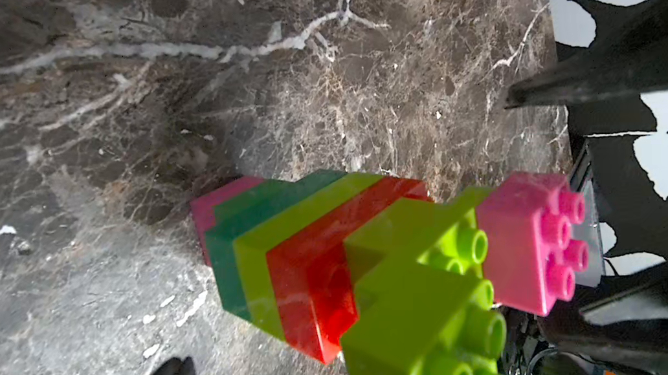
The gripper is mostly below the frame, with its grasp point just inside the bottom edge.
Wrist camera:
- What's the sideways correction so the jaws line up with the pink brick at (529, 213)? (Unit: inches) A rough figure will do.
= 2 to the right
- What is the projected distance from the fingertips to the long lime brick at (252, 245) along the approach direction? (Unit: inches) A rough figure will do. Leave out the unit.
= 2
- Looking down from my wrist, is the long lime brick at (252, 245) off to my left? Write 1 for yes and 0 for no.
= 1
